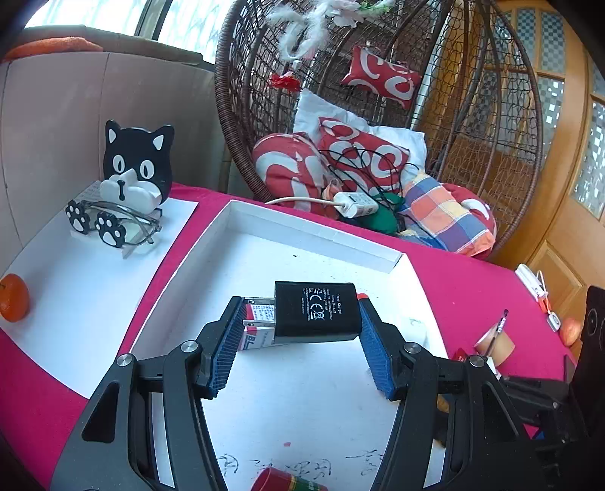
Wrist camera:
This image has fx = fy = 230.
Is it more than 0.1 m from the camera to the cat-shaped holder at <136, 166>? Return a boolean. true
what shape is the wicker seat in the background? it's rounded and hollow, like a big egg or basket.
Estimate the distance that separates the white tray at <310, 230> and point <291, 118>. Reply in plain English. Measured point to point, the white tray at <310, 230> and point <291, 118> are 0.525 m apart.
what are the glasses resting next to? a black and white cat figure
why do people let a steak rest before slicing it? resting helps the meat hold on to its juices so it stays moist.
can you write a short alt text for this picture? a black gripper holds up a small black charger over a table with a pink cover, with a wicker chair full of cushions behind.
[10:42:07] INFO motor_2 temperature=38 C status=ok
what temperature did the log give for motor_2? 38 c
